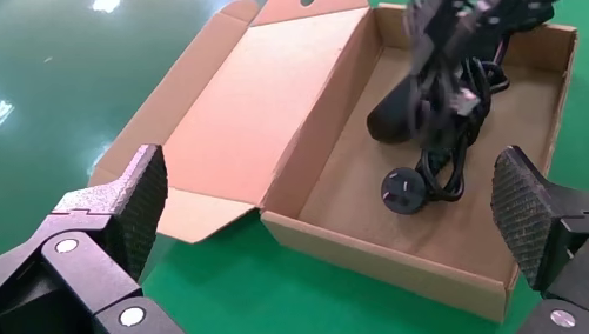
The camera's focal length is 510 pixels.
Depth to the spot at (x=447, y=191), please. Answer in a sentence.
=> Its depth is about 37.3 cm.
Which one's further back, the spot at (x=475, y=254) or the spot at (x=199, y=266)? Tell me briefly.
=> Farther: the spot at (x=199, y=266)
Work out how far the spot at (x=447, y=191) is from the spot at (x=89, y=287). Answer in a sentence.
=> My estimate is 31.5 cm.
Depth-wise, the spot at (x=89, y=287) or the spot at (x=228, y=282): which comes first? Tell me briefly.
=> Should be the spot at (x=89, y=287).
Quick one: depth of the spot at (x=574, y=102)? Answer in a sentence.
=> Its depth is about 40.2 cm.
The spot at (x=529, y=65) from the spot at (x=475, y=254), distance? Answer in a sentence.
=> I'd say 17.8 cm.
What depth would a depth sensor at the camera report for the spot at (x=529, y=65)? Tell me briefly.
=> Close to 42.7 cm.
